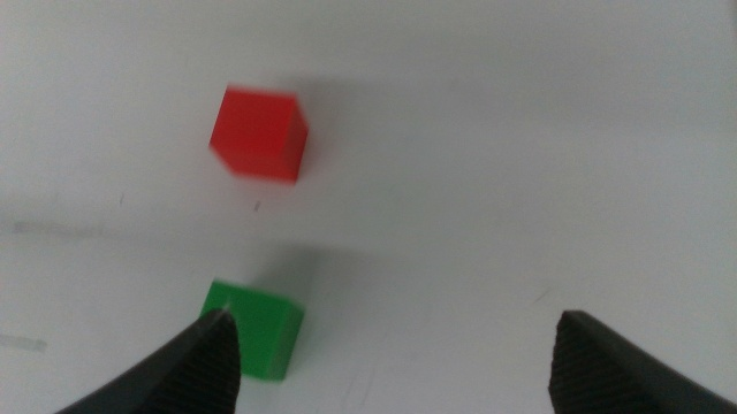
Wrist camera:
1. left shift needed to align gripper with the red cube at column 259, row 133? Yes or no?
yes
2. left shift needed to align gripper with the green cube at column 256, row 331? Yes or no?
yes
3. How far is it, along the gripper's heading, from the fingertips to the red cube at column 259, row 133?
227 millimetres
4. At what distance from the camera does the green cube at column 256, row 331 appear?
299 millimetres
